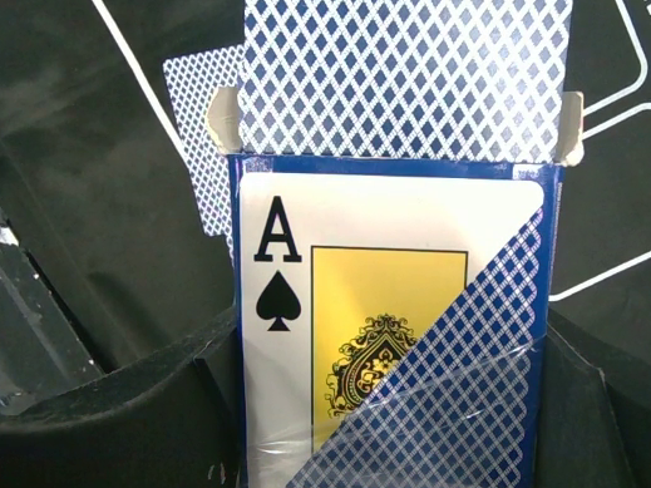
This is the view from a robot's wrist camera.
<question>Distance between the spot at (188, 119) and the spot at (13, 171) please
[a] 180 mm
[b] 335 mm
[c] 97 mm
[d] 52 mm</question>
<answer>c</answer>
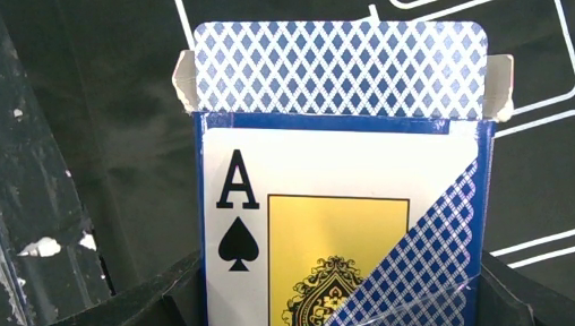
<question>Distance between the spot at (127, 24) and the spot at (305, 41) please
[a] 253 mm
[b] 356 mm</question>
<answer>a</answer>
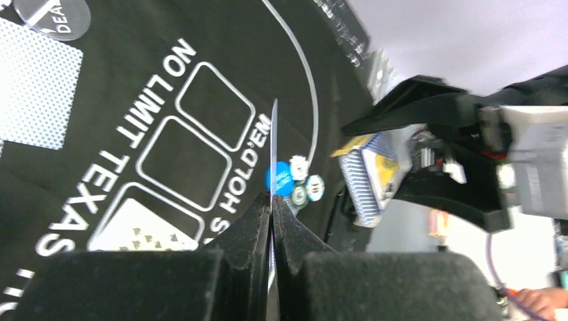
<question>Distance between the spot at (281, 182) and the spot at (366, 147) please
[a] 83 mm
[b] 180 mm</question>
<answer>b</answer>
